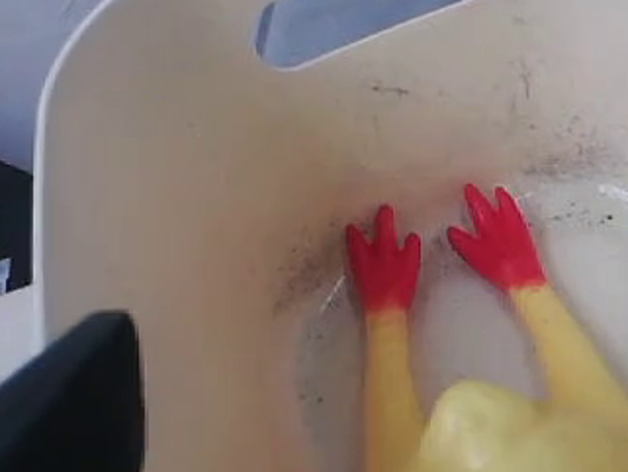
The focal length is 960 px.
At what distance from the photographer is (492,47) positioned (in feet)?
0.991

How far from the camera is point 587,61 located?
0.303 metres

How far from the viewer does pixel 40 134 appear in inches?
8.66

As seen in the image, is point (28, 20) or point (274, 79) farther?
point (28, 20)

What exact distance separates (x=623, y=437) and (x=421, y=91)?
0.418ft

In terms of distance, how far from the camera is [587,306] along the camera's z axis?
324mm

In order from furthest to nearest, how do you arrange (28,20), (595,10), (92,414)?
1. (28,20)
2. (595,10)
3. (92,414)

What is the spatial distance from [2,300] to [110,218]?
18.3 centimetres

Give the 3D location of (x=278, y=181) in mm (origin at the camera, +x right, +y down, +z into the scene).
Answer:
(-11, -18, 313)

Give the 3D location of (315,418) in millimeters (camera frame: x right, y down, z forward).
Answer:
(1, 60, 330)

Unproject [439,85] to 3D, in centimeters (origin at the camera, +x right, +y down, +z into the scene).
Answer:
(4.1, -4.9, 30.9)

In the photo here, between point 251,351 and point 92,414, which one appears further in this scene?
point 251,351

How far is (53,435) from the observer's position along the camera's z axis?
9.6 centimetres

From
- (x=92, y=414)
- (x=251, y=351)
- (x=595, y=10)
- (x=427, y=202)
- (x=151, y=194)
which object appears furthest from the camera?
(x=427, y=202)

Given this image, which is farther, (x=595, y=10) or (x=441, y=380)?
(x=441, y=380)

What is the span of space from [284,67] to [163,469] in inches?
4.88

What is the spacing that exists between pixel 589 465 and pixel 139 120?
5.48 inches

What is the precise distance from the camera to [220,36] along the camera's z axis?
0.271 metres

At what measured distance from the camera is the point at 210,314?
28.4cm

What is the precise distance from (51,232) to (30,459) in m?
0.123

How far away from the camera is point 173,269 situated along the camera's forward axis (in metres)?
0.263

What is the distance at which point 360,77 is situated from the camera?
11.73 inches

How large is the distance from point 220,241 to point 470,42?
0.328 feet
